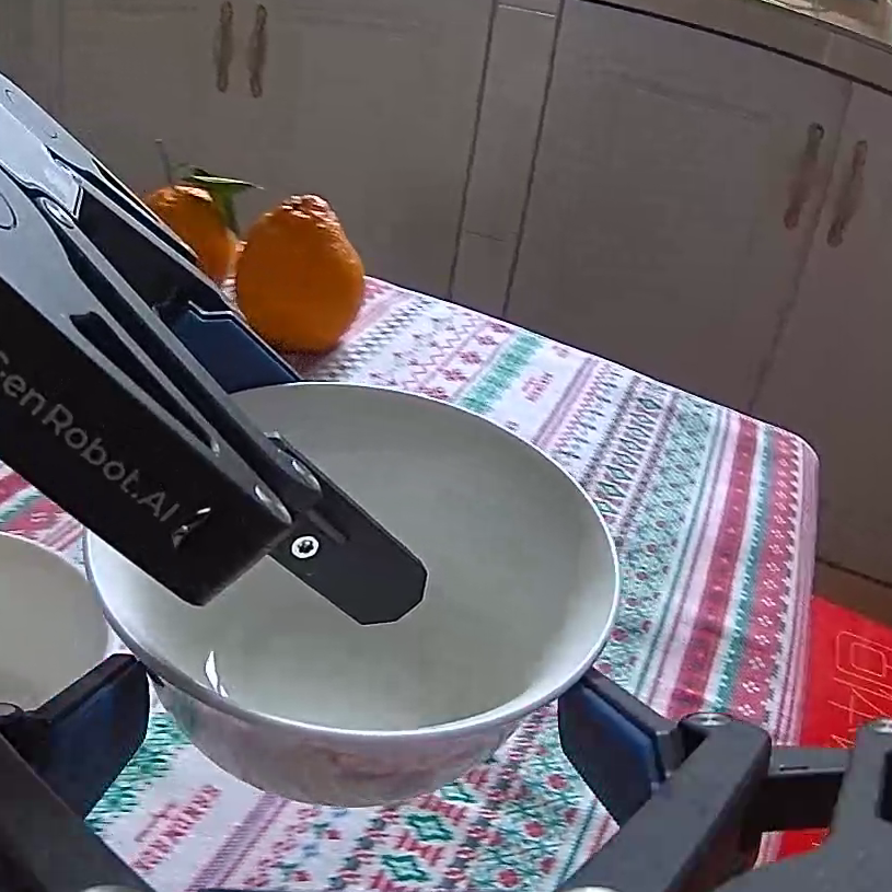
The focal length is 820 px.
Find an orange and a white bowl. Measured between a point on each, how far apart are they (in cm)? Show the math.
Orange: pixel (301, 273), depth: about 46.0 cm
White bowl: pixel (397, 697), depth: about 17.3 cm
Offset in the image plane: about 17.2 cm
Depth offset = 46.0 - 17.3 = 28.7 cm
Distance = sqrt(offset in the image plane^2 + depth offset^2) = sqrt(17.2^2 + 28.7^2) = 33.5 cm
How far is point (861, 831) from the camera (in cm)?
5.9
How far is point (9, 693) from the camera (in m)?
0.244
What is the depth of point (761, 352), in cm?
99.8
